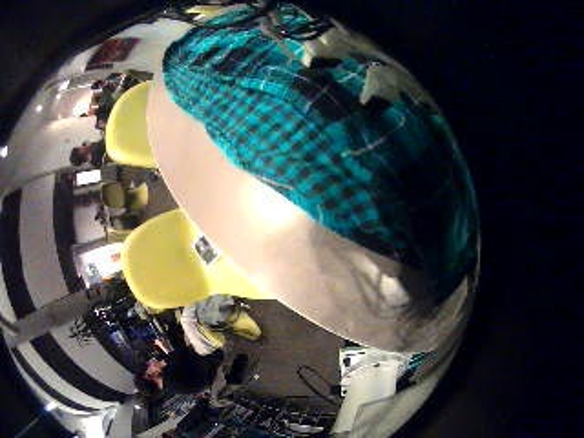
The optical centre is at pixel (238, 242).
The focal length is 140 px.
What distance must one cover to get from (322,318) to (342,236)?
2.86 inches

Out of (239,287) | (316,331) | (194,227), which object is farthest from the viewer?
(316,331)

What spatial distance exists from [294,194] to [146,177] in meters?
2.796

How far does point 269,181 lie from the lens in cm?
8.8

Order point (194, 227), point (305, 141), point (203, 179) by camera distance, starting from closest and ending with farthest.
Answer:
point (305, 141) < point (203, 179) < point (194, 227)

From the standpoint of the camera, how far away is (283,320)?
1079 millimetres

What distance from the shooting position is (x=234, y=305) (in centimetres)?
117.7

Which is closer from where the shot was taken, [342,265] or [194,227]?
[342,265]

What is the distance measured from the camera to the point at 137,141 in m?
0.289

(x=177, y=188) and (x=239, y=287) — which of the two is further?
(x=239, y=287)

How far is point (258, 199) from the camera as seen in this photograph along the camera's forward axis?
10.3 cm

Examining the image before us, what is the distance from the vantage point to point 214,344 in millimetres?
959

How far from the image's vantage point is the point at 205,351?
90.9cm

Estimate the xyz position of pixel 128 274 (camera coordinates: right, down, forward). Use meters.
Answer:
(-0.492, 0.144, 0.507)

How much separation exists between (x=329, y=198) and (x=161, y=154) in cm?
23.3

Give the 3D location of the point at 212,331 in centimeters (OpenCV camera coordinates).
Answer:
(-21.6, 76.9, 105.0)

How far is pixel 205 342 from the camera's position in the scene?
0.955 meters

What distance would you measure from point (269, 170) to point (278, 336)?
1.503 metres

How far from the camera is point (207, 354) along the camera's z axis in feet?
2.931

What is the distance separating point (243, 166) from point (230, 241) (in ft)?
0.226

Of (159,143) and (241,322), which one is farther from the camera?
(241,322)

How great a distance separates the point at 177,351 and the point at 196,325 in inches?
12.04

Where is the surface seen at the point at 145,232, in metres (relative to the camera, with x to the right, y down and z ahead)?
(-0.420, -0.047, 0.549)
